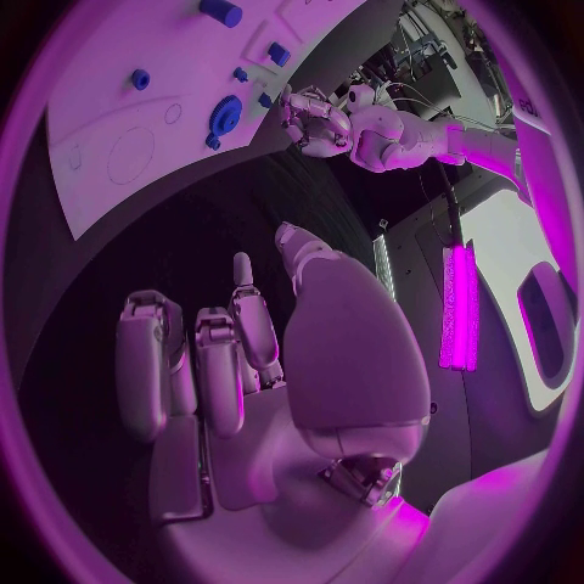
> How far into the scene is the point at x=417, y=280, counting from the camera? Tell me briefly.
1.486 metres or so.
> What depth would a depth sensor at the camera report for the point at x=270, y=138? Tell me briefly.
Depth: 0.455 metres.
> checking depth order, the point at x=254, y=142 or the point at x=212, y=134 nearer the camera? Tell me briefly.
The point at x=212, y=134 is closest.
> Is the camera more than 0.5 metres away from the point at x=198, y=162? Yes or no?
no
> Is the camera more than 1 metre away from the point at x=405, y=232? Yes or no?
yes
